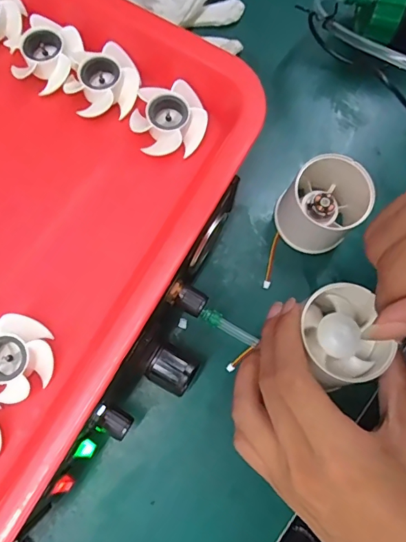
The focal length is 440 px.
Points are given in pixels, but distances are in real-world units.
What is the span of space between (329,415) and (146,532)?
6.49 inches

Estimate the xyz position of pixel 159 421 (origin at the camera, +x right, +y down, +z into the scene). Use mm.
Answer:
(-30, 102, 299)

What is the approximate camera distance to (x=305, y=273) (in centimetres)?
32.3

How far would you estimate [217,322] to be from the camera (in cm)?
29.1

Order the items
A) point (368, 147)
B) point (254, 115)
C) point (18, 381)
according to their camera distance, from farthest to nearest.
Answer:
point (368, 147) → point (254, 115) → point (18, 381)

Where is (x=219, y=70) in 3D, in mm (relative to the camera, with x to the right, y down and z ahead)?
(10, -113, 249)

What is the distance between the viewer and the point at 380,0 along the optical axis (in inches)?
12.05

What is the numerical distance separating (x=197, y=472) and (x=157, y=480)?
0.03 metres

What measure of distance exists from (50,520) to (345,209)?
0.953 feet

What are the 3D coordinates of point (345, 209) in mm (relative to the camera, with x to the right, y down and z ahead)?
(103, -45, 319)

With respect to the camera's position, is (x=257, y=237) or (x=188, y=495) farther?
(x=257, y=237)

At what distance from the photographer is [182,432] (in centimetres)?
29.9

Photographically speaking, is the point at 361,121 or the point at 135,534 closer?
the point at 135,534

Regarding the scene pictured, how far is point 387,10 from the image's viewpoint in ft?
1.01

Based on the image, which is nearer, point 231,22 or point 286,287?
point 286,287

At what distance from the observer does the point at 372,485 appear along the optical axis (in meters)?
0.19

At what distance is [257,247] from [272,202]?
37mm

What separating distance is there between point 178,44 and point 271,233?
0.14 meters

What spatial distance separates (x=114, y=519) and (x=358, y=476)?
17.2 centimetres

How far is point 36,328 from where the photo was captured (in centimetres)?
23.6

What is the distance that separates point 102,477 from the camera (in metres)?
0.29

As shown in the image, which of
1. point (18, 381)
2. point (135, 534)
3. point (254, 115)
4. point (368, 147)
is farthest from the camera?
point (368, 147)

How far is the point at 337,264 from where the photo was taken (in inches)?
12.74
